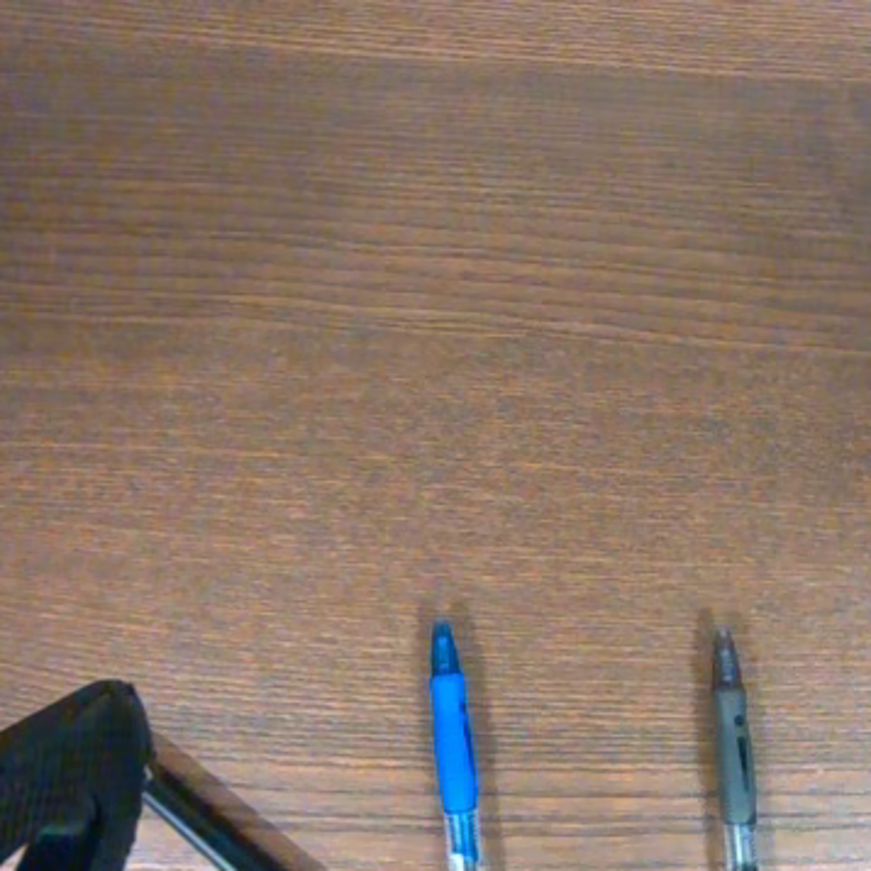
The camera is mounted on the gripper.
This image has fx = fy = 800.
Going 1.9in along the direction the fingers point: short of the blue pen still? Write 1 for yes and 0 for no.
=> 1
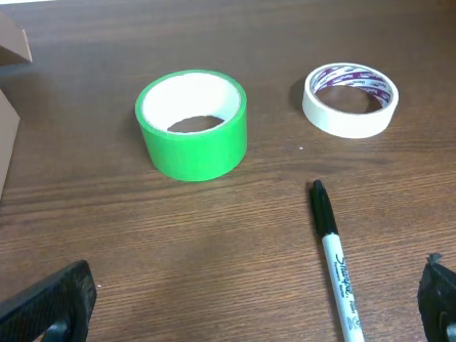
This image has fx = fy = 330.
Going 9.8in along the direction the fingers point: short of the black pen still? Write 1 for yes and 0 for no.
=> 0
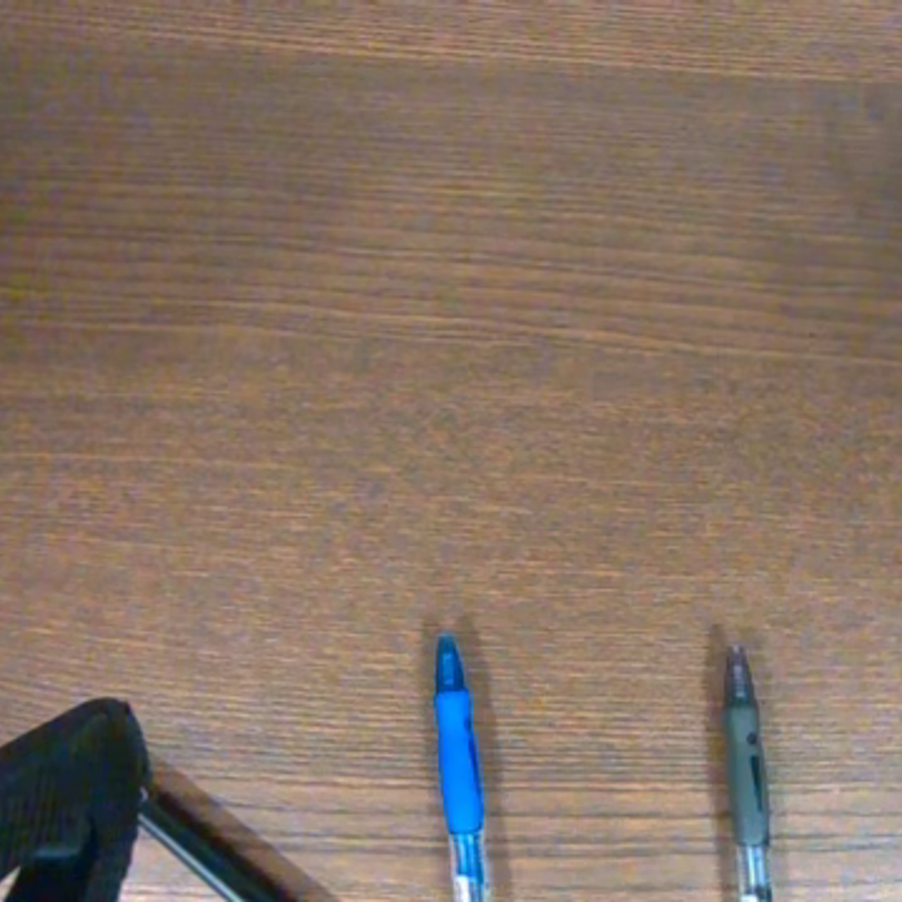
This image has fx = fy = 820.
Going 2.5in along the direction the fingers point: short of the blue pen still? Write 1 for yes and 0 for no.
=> 1
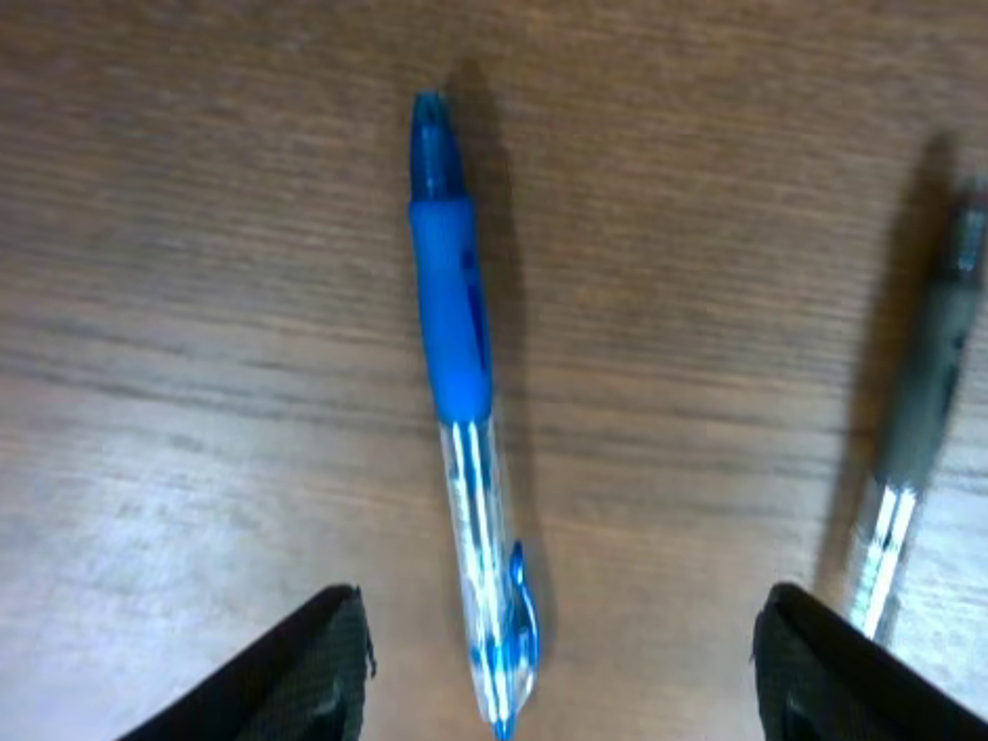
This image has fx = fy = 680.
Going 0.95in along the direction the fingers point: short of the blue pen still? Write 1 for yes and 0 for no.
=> 1
